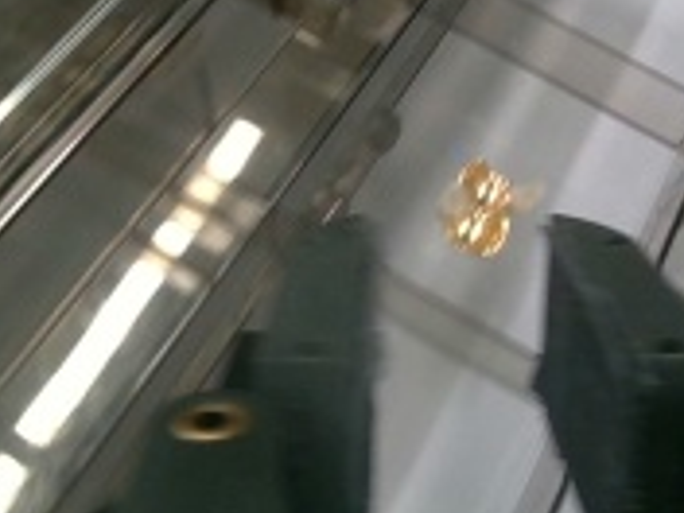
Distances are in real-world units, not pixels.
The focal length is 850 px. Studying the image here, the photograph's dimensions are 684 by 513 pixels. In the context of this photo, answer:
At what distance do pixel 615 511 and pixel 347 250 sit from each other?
0.132 feet

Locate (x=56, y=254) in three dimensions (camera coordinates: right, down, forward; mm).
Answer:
(-38, 0, 115)

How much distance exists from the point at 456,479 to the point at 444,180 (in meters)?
0.075

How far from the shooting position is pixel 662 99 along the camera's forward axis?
23.2 centimetres

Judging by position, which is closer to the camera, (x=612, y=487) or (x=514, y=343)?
(x=612, y=487)

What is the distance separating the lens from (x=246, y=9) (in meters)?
0.130

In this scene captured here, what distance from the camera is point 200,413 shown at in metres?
0.072

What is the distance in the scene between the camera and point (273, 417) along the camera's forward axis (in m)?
0.071

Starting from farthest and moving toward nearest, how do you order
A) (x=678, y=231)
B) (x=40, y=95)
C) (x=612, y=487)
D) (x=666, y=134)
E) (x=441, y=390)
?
(x=666, y=134)
(x=441, y=390)
(x=678, y=231)
(x=40, y=95)
(x=612, y=487)

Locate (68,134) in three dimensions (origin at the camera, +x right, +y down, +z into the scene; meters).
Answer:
(-0.034, -0.015, 0.105)

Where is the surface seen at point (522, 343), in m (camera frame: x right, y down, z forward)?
(0.043, 0.021, 0.198)

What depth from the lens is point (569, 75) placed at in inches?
9.20

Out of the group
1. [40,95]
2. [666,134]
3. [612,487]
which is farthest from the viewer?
[666,134]

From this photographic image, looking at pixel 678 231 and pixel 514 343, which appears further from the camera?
pixel 514 343

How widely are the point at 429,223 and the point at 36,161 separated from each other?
0.403 ft

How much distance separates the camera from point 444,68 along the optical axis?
9.10 inches

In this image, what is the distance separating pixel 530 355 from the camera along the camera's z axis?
0.648 ft

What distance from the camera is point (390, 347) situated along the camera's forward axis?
0.642 ft

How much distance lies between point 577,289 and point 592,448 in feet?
0.053

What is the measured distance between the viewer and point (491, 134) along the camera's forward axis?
0.733 ft

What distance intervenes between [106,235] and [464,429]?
0.098m

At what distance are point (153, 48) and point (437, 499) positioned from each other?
4.54 inches
